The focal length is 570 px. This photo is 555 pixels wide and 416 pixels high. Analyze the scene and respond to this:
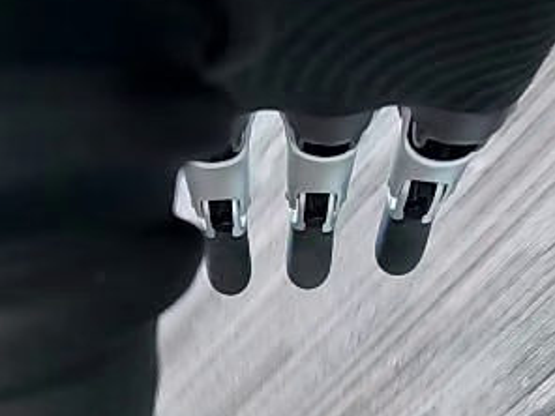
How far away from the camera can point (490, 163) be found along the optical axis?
0.61m

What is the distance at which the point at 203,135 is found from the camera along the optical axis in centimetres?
5.7

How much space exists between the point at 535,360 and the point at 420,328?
0.11 metres

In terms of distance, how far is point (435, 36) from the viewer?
71 mm

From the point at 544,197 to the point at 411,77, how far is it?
1.840 ft

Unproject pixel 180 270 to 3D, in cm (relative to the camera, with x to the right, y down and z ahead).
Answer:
(-1.0, 0.7, 6.0)

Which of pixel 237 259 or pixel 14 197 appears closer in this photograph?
pixel 14 197

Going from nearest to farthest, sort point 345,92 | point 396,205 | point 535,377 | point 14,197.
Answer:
point 14,197 < point 345,92 < point 396,205 < point 535,377

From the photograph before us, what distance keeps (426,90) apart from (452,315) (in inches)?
21.14

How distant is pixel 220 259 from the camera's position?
0.540 feet

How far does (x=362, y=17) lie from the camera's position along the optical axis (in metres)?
0.07

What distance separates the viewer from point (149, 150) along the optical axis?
52 mm

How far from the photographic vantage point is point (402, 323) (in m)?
0.60

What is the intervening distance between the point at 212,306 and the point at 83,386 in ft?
2.17

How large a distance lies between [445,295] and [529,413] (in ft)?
0.47

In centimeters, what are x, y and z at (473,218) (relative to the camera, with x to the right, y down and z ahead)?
(20.3, 1.2, 60.5)

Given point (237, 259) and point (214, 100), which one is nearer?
point (214, 100)

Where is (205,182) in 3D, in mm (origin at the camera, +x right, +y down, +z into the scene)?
(-17, -5, 135)

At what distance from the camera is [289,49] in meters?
0.07

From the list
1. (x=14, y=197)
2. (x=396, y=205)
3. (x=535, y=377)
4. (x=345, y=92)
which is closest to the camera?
(x=14, y=197)

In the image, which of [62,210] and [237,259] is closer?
[62,210]

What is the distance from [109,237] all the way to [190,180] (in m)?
0.08

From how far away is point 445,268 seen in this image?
599mm
